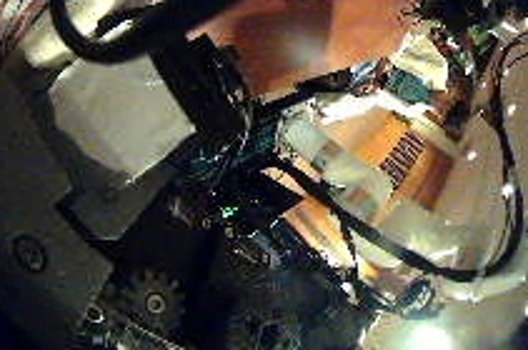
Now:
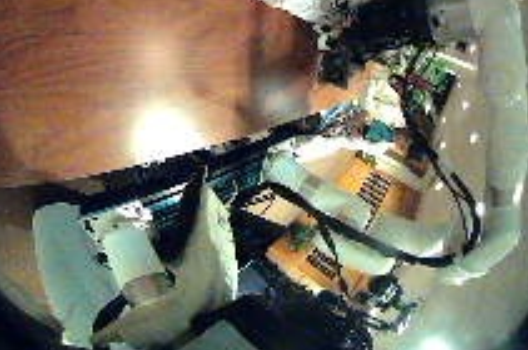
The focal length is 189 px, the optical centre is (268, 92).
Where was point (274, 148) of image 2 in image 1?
[289, 110]
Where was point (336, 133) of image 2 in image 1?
[368, 92]
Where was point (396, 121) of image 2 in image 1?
[435, 82]
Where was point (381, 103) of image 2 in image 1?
[421, 62]
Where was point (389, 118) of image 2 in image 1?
[427, 79]
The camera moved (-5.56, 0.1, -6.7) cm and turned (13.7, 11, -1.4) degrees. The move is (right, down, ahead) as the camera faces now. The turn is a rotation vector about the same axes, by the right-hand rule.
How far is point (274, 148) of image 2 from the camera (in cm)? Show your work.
Match in image 1: (289, 110)
Lens distortion: small
With the camera's turn undone = (289, 110) rotated by (-13.7, -11, 1.4) degrees = (252, 158)
Disparity in x = 252 - 274 = -22 px
Pixels from centre = 252 - 268 = -16 px
Depth = (focal length × move right - pixels from centre × move ahead) / disparity = (189 × (-5.56) - (-16) × (-6.7)) / (-22) = (-1050.84 - 107.2) / (-22) = -1158.04 / (-22) = 52.6 cm
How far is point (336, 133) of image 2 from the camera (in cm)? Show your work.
Match in image 1: (368, 92)
Lens distortion: too large to triangulate
Depth ≈ 98.8 cm
